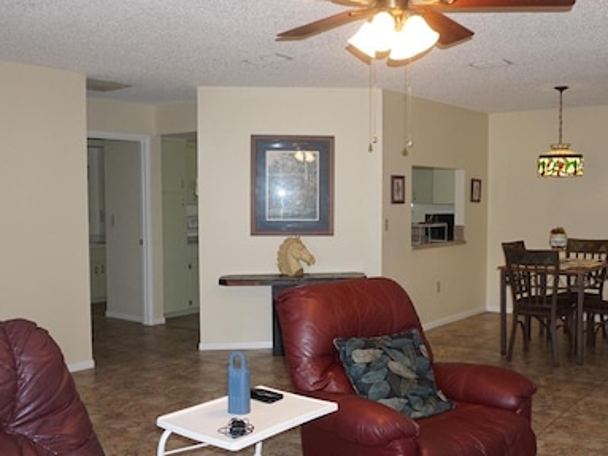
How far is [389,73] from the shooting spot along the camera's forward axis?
5.62 metres

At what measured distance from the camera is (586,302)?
5.94m

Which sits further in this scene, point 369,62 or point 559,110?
point 559,110

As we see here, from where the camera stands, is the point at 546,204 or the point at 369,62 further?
the point at 546,204

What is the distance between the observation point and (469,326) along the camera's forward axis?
7.31 m

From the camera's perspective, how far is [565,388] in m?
4.87

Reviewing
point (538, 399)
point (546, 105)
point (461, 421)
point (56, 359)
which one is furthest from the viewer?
point (546, 105)

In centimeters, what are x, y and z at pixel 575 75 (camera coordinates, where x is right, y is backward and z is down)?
(224, -558, -126)

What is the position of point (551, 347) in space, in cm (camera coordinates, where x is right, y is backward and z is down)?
(222, -601, 107)

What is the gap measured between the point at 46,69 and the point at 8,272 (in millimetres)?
1563

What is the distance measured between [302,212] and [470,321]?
2.56 m

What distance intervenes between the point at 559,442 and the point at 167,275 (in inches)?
203

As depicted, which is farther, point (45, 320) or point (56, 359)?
point (45, 320)

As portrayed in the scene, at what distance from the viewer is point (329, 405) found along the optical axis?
254 cm

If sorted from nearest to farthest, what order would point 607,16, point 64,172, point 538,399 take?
point 607,16
point 538,399
point 64,172

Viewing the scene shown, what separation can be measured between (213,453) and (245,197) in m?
2.95

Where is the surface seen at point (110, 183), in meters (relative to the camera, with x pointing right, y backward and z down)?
(-2.21, -8.01, -0.50)

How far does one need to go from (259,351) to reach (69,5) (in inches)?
138

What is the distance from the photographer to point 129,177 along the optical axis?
7.75 meters

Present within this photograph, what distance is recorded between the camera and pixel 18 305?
17.2ft

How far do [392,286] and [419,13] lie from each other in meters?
1.35

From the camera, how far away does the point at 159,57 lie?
16.3 feet

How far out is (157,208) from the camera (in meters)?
7.62
